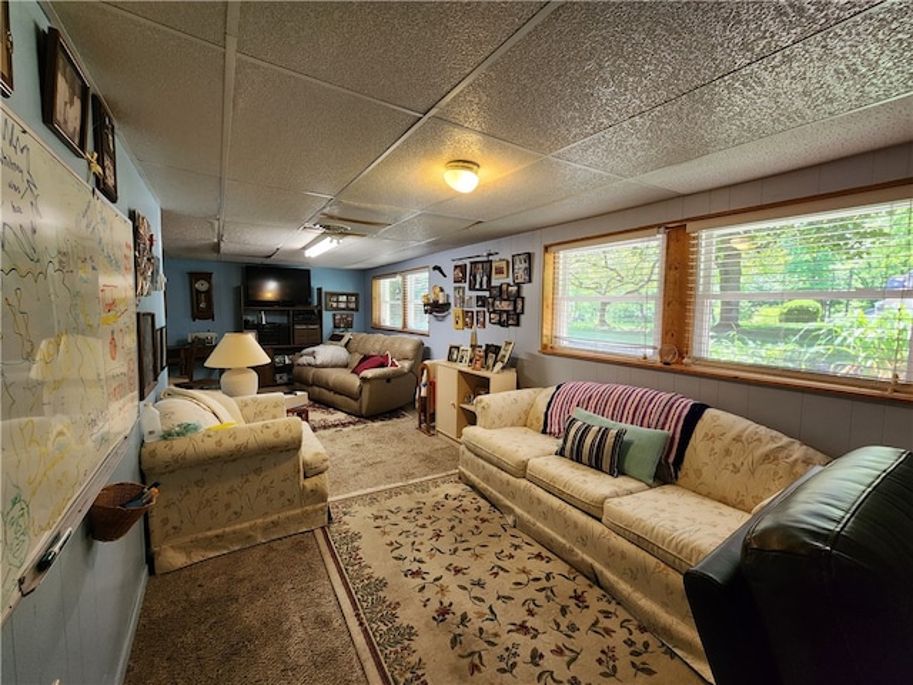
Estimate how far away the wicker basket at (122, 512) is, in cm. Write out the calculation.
Edges: (96, 541), (153, 486)
Actual size: about 24.4 cm
Size in the image = sqrt((153 - 96)^2 + (541 - 486)^2) = 79 px
Focal length: about 390 px
Distance = focal length * actual size / size in the image = 390 * 24.4 / 79 = 120.5 cm
